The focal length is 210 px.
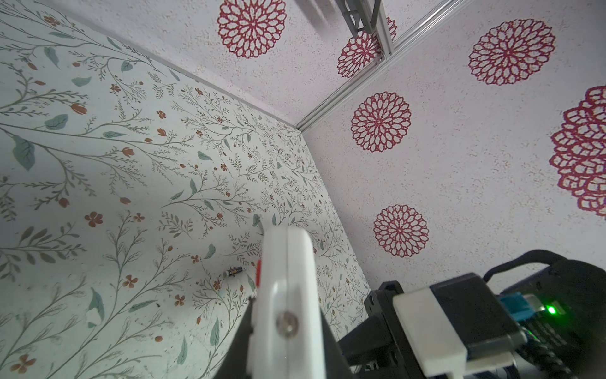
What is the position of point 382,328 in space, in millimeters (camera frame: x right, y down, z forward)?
(78, 106, 169)

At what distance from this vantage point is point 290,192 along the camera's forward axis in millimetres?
615

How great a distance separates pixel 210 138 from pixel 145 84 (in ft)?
0.464

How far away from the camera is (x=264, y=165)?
573mm

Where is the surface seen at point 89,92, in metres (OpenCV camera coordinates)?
(-0.284, -0.129, 0.307)

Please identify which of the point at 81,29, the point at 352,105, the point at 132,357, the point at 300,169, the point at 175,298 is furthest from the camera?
the point at 352,105

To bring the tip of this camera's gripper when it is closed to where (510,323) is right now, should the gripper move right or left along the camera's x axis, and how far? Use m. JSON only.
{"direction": "right", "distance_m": 0.104}

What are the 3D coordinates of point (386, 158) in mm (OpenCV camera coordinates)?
(372, -100, 775)

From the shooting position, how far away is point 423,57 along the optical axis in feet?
2.326

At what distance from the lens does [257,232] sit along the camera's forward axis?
438mm

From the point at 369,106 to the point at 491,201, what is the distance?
471 millimetres

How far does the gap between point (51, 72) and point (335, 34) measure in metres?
0.634

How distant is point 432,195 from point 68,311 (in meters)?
0.851

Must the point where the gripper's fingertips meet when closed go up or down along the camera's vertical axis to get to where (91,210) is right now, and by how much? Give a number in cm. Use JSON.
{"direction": "up", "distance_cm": 2.6}

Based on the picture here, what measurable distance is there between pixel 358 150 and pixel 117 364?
827 millimetres

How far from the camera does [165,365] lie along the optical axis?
23.6cm

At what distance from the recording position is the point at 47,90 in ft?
0.878

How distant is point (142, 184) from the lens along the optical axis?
30.6cm

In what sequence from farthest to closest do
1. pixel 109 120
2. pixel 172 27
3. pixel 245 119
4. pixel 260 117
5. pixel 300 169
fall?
1. pixel 300 169
2. pixel 260 117
3. pixel 245 119
4. pixel 172 27
5. pixel 109 120

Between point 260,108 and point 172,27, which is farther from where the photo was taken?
point 260,108

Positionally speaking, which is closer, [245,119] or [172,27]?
[172,27]

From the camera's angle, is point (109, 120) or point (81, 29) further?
point (81, 29)

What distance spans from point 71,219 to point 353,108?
859 mm

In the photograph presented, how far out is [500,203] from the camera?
0.600 meters

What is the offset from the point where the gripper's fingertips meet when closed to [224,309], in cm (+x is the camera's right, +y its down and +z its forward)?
(-8.9, 11.8, 22.1)

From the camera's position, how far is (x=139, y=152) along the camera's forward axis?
0.325 meters

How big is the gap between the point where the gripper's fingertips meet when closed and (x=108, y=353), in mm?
230
